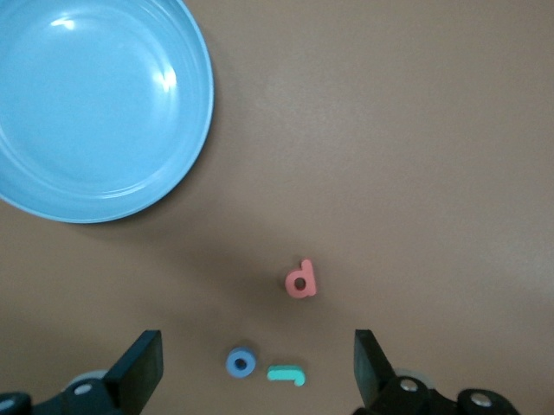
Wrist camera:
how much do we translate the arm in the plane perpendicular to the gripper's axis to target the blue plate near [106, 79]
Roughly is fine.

left: 13 cm, up: 16 cm

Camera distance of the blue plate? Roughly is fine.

26 cm

